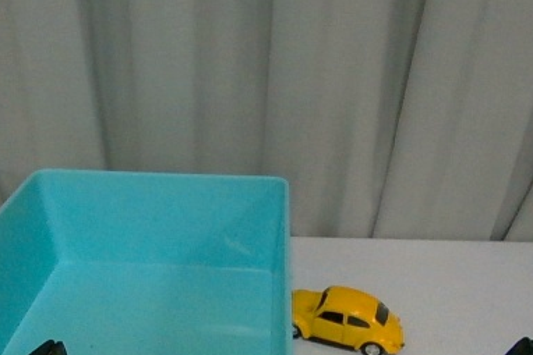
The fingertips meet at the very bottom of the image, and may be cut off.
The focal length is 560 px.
Q1. Lateral shift needed to align the end effector with the teal bin at (165,178)? Use a full sentence.
A1. The arm's lateral step to align the jaws with the teal bin at (165,178) is 7 cm left.

